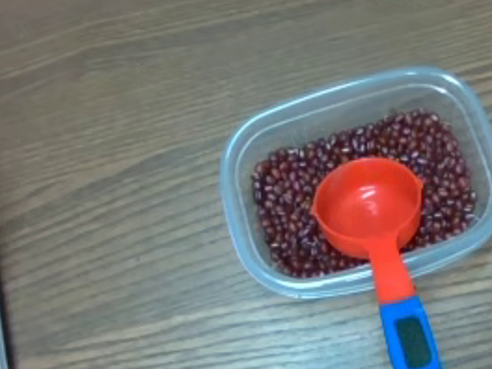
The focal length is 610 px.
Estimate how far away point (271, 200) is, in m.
0.389
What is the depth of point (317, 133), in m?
0.388
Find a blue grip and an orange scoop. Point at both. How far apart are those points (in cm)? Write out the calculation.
Blue grip: pixel (412, 345), depth: about 29.6 cm
Orange scoop: pixel (366, 207), depth: about 38.4 cm
Offset in the image plane: about 7.1 cm
Depth offset = 38.4 - 29.6 = 8.8 cm
Distance = sqrt(offset in the image plane^2 + depth offset^2) = sqrt(7.1^2 + 8.8^2) = 11.3 cm
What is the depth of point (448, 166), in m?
0.380
